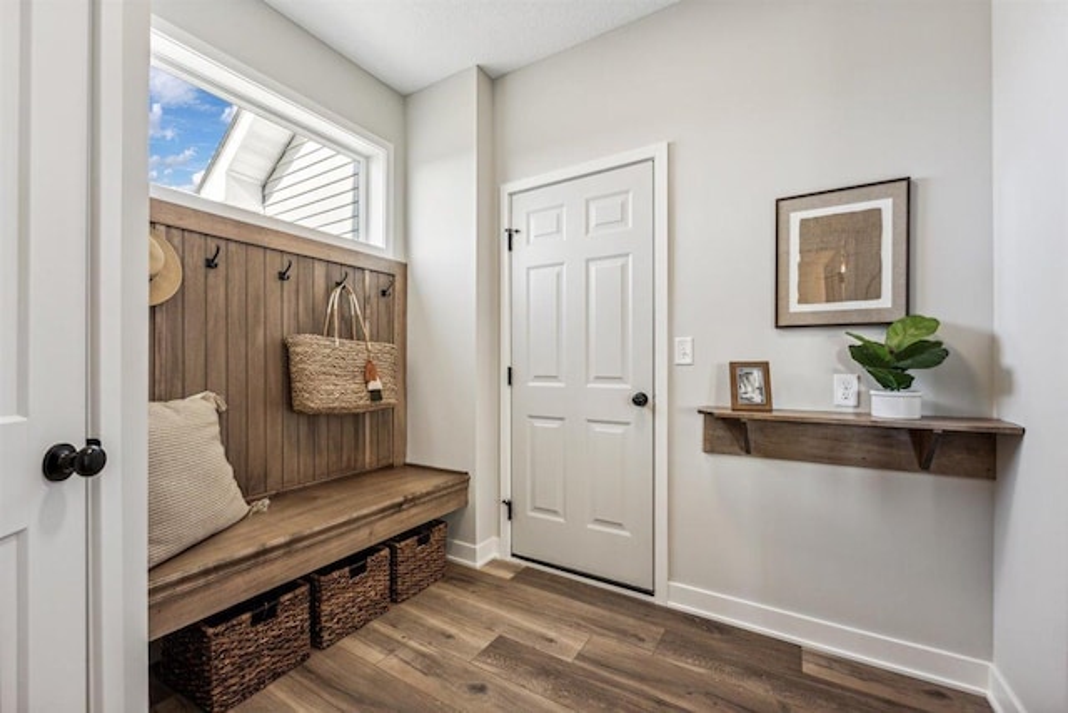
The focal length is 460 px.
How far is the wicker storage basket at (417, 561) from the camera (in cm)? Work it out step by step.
Edges: (444, 521), (392, 602)
Physical span ≈ 46.5 cm
Apparent span = √((444 − 392)² + (602 − 521)²) = 96 px
Distance = focal length × physical span ÷ apparent span = 460 × 46.5 ÷ 96 = 222.8 cm
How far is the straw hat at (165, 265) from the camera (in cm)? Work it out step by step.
Edges: (157, 233), (156, 306)
Physical span ≈ 26.9 cm
Apparent span = √((157 − 156)² + (306 − 233)²) = 73 px
Distance = focal length × physical span ÷ apparent span = 460 × 26.9 ÷ 73 = 169.5 cm
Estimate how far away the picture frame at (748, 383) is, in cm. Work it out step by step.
Edges: (751, 361), (751, 410)
Physical span ≈ 20.4 cm
Apparent span = 410 − 361 = 49 px
Distance = focal length × physical span ÷ apparent span = 460 × 20.4 ÷ 49 = 191.5 cm
